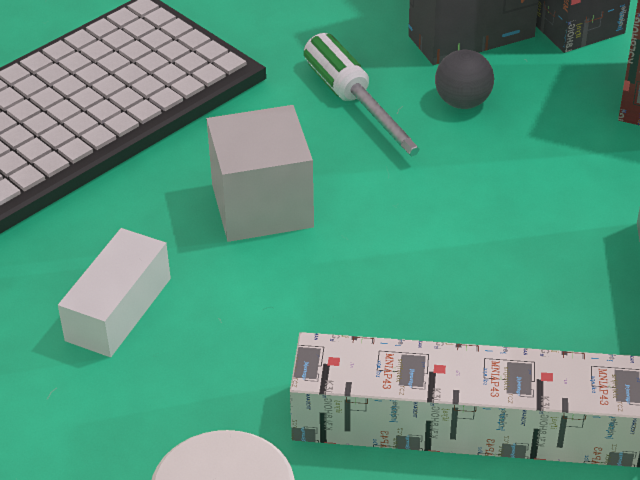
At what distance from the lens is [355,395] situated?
75.5 cm

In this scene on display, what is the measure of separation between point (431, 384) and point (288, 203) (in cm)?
18.0

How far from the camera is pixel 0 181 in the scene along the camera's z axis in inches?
36.16

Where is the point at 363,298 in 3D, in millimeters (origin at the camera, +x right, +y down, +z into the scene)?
(26, 35, 864)

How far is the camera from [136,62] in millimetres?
1009

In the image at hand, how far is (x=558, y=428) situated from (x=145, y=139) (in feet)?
1.159

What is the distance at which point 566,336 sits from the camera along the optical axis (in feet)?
2.754

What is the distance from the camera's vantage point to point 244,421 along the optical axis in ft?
2.615

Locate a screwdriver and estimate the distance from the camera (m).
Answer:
[350, 82], 0.983 m

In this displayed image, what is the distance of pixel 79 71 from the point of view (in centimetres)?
100.1

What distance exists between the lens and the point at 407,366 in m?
0.769

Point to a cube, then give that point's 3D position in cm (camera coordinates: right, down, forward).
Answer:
(261, 172), at (-3.5, -4.0, 86.8)

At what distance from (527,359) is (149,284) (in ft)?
0.747

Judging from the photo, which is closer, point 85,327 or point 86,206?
point 85,327

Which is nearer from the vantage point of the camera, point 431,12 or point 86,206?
point 86,206

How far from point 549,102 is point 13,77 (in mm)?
367

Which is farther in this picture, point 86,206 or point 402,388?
point 86,206

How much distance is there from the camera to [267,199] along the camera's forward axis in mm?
884

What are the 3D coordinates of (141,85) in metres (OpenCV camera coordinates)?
(-0.121, -0.105, 0.988)
